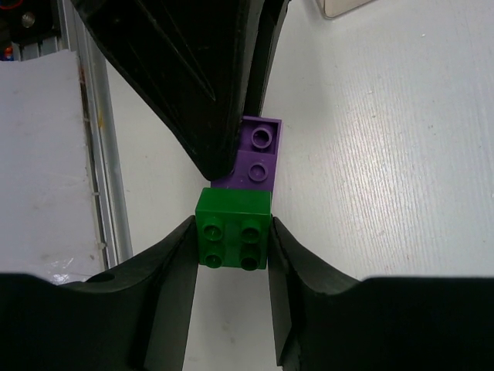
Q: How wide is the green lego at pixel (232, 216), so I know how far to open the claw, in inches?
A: ~1.2 in
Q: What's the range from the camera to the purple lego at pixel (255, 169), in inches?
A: ~5.5 in
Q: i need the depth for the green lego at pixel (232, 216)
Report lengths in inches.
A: ~4.9 in
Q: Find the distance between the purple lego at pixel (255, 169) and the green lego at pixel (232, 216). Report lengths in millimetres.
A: ~27 mm
